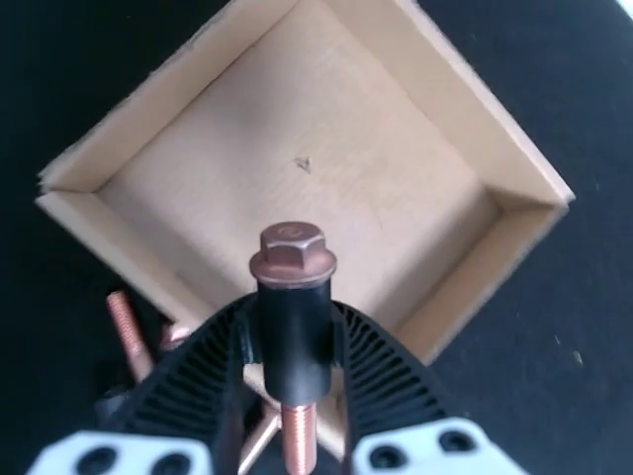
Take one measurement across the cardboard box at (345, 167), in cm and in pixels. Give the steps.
Real span: about 16.0 cm
Edges: (177, 319), (463, 61)
Span in the image = sqrt((463 - 177)^2 + (319 - 61)^2) = 385 px
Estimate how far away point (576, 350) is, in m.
0.25
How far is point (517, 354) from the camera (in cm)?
24.0
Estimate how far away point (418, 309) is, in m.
0.23
